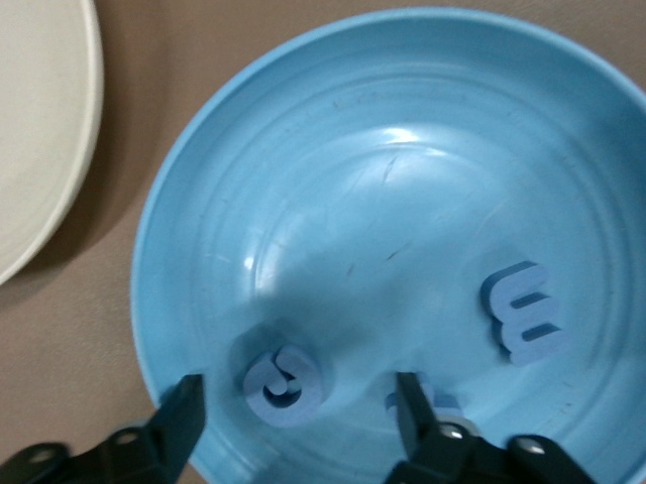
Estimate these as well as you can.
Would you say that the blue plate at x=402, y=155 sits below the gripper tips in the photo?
No.
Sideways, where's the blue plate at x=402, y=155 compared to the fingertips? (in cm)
Right by 4.0 cm.
